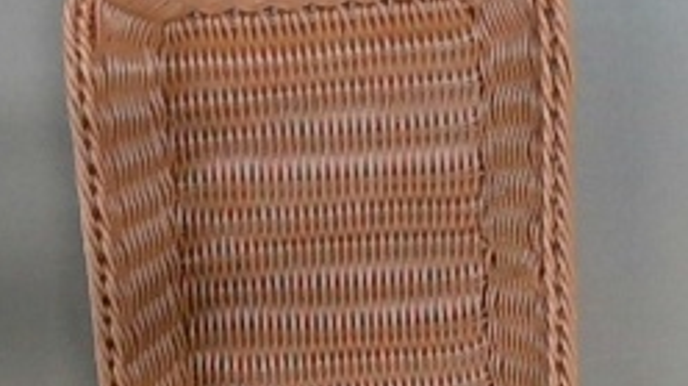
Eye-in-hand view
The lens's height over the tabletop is 58 cm.
